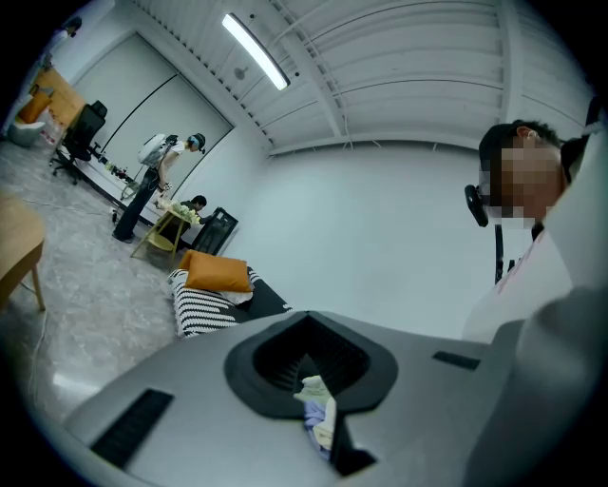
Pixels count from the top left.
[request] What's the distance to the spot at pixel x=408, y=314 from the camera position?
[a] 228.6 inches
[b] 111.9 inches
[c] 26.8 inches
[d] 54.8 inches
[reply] [c]
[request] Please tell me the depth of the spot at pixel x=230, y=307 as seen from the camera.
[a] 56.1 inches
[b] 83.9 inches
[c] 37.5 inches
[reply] [c]
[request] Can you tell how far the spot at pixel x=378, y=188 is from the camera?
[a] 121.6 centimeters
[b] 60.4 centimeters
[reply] [a]
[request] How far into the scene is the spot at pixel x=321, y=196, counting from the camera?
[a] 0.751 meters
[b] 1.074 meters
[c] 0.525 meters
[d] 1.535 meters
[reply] [d]
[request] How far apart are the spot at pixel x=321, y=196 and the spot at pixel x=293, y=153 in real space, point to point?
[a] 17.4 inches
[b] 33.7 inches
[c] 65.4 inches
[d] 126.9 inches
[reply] [c]
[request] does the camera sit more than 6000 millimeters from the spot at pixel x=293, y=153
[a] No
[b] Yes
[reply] [a]
